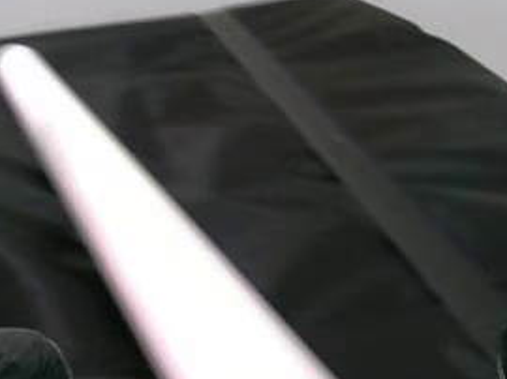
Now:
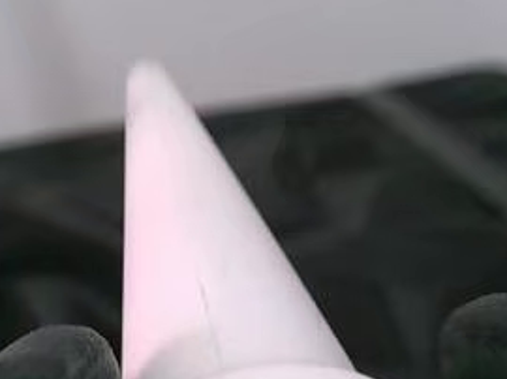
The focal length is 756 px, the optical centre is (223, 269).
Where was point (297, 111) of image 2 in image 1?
[140, 44]
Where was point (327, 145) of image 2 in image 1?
[170, 85]
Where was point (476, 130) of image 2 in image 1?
[316, 75]
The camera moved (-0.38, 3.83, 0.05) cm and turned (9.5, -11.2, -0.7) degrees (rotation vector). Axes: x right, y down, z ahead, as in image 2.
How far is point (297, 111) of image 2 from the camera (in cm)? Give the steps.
Match in image 1: (140, 44)
Lens distortion: small
Corrected for the turn = (140, 44) rotated by (-9.5, 11.2, 0.7) degrees = (291, 176)
Parallax in y = 176 - 111 = 65 px
Pixels from centre = 176 - 269 = -93 px
Depth = (focal length * move down - pixels from centre * move ahead) / parallax = (756 * 3.83 - (-93) * 0.05) / 65 = (2895.48 - (-4.65)) / 65 = 2900.13 / 65 = 44.6 cm
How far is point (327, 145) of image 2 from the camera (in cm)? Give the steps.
Match in image 1: (170, 85)
Lens distortion: small
Corrected for the turn = (170, 85) rotated by (-9.5, 11.2, 0.7) degrees = (320, 214)
Parallax in y = 214 - 145 = 69 px
Pixels from centre = 214 - 269 = -55 px
Depth = (focal length * move down - pixels from centre * move ahead) / parallax = (756 * 3.83 - (-55) * 0.05) / 69 = (2895.48 - (-2.75)) / 69 = 2898.23 / 69 = 42.0 cm
